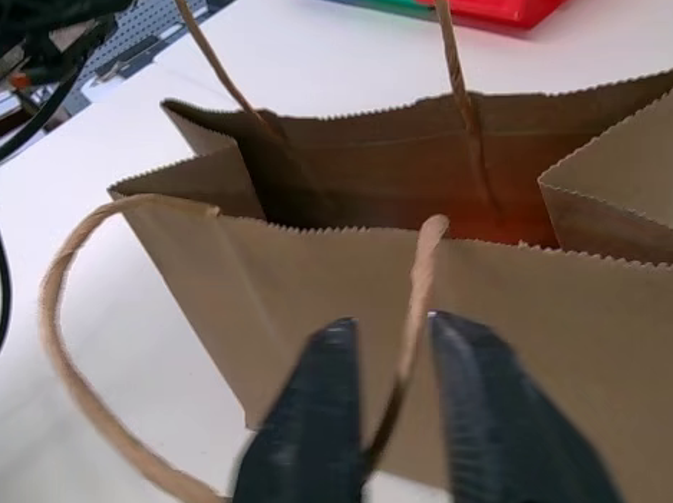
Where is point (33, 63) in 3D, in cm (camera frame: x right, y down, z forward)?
(-9.4, -5.8, 17.7)

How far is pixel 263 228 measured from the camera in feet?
0.541

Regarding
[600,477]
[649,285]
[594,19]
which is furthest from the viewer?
[594,19]

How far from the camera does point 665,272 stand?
112 mm

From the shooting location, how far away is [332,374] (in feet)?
0.253

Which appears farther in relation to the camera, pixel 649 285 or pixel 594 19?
pixel 594 19

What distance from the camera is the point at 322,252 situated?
16.0 cm

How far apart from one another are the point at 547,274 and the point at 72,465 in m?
0.289

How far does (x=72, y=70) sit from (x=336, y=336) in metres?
0.148

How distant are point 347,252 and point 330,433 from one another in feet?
0.297

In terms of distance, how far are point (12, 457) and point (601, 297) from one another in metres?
0.339

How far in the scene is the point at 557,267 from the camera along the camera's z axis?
0.402 feet

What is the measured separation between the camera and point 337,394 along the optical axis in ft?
0.239

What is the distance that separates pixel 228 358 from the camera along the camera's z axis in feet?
0.783

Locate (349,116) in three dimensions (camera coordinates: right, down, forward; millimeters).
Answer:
(5, -48, 205)

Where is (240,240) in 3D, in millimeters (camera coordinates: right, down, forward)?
(-30, -3, 176)

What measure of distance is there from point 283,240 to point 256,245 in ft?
0.041

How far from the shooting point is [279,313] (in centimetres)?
19.5

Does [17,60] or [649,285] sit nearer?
[649,285]

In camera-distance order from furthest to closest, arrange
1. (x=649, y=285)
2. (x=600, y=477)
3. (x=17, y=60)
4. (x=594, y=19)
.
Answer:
(x=594, y=19) > (x=17, y=60) > (x=649, y=285) > (x=600, y=477)

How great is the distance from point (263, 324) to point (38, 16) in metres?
0.119

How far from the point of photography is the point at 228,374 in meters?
0.245

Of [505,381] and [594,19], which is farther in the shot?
[594,19]
